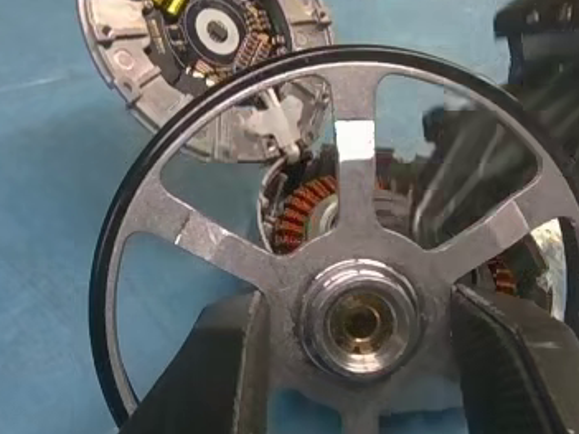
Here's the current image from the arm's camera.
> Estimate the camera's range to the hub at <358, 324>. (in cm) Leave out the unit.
9.8
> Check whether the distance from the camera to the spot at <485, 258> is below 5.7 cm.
no
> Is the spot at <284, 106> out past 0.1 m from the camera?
yes
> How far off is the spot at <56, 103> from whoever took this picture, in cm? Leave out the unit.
26.6
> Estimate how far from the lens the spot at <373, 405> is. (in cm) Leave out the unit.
9.9
